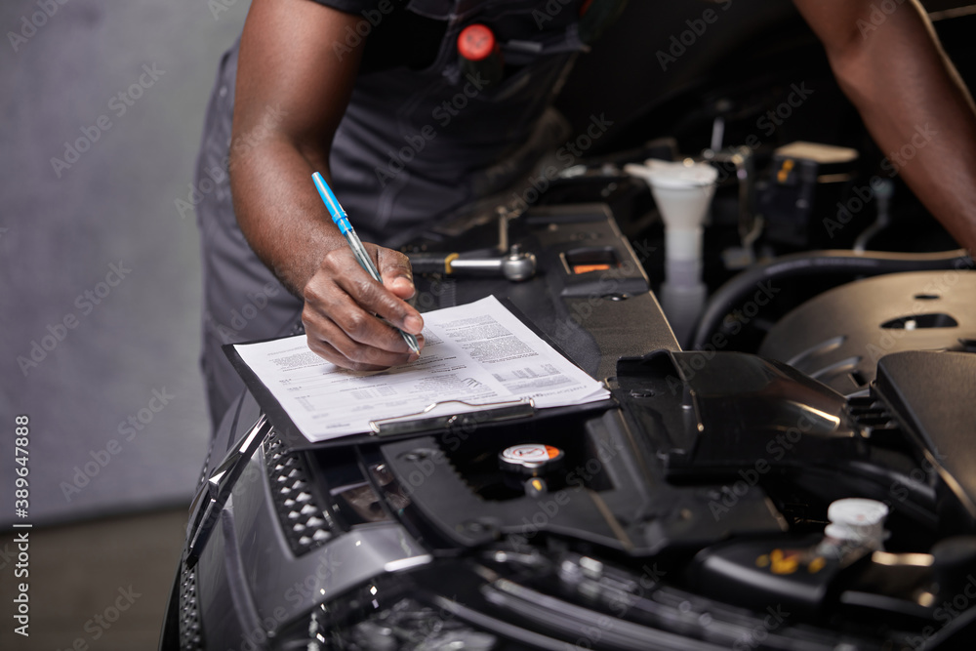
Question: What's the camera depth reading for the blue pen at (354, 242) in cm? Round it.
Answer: about 94 centimetres

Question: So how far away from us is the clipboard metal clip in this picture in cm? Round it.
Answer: about 83 centimetres

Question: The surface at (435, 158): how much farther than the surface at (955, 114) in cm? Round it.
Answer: about 20 centimetres

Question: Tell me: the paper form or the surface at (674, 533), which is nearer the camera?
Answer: the surface at (674, 533)

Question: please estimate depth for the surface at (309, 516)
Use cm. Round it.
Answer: about 79 centimetres

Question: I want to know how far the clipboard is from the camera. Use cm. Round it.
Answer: about 83 centimetres

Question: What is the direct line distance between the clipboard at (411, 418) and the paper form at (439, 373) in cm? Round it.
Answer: about 8 centimetres

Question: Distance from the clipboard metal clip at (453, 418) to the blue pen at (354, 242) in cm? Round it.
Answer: about 19 centimetres

